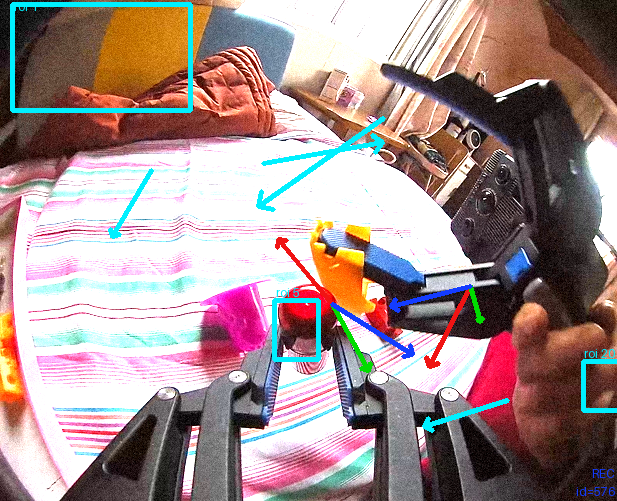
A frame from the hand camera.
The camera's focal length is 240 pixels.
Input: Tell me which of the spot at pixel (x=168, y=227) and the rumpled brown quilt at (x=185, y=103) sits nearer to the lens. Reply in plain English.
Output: The spot at pixel (x=168, y=227) is in front.
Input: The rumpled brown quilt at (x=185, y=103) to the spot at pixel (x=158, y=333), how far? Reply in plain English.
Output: 13.8 inches or so.
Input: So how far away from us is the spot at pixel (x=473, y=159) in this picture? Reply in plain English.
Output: About 68.6 inches.
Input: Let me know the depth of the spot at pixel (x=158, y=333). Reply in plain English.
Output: Maybe 5.6 inches.
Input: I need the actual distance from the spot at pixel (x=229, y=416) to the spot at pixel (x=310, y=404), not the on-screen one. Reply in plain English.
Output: Roughly 4.6 inches in a straight line.
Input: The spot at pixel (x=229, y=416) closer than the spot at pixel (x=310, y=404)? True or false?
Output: true
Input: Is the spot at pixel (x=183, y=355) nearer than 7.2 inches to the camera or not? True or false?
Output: true
